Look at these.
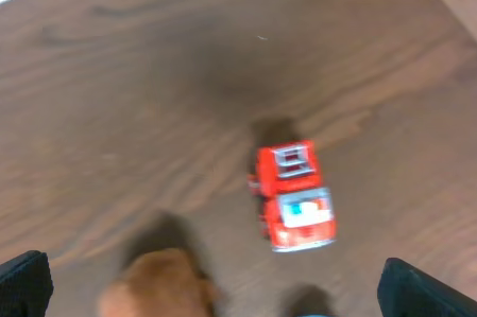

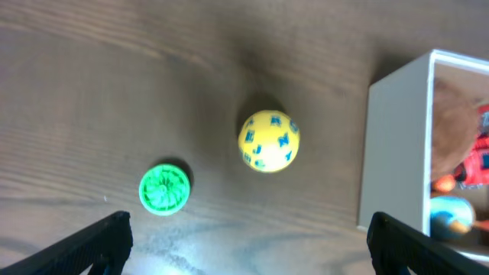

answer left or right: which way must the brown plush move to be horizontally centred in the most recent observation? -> left
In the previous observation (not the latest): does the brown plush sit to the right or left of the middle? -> left
